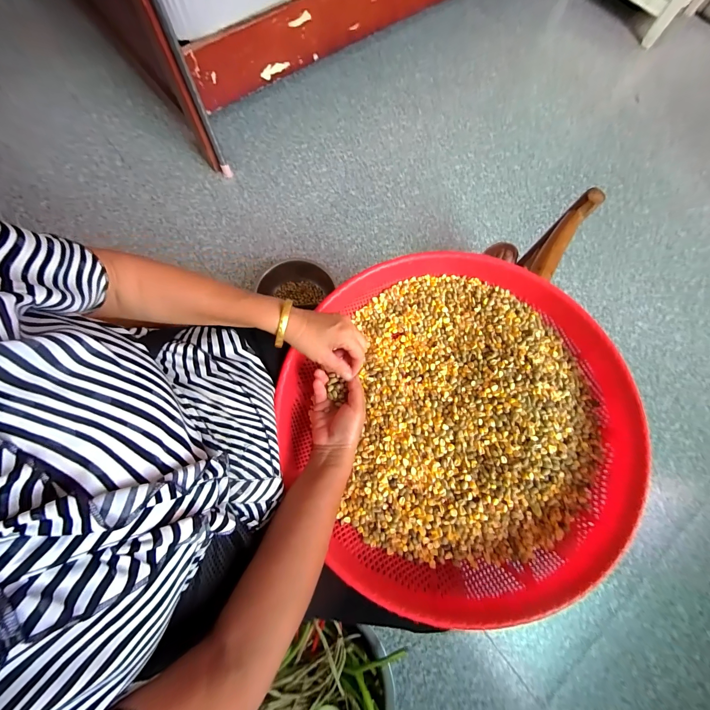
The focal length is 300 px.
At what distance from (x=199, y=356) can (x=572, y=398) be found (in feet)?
1.639

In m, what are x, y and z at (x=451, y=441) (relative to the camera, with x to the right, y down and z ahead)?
(0.136, 0.122, 0.426)

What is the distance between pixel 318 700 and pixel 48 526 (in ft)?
2.534

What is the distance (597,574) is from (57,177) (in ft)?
4.909

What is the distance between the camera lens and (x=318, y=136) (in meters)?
1.019

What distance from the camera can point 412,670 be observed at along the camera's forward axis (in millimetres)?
674

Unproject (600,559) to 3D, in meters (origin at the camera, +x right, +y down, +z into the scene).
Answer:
(0.275, 0.229, 0.339)

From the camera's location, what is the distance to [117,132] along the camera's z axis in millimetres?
974

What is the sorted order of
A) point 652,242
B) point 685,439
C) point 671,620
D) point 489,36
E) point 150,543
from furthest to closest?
point 489,36
point 652,242
point 685,439
point 671,620
point 150,543

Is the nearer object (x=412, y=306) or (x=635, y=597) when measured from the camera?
(x=412, y=306)

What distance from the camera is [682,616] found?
26.47 inches

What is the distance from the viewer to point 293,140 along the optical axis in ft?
3.306

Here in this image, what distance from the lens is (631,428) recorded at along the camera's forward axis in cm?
38.8

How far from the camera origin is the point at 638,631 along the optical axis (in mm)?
673

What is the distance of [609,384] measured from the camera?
0.416m

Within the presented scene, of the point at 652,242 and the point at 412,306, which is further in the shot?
the point at 652,242

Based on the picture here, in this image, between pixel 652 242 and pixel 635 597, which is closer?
pixel 635 597

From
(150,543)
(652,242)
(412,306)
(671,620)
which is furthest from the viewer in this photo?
(652,242)

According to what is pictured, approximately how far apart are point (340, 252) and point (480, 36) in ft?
3.427

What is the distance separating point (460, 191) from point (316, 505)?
1.030m

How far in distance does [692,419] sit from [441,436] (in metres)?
0.865

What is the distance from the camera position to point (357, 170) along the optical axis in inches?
39.08

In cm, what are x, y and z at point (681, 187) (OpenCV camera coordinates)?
(105.7, -54.1, 97.8)
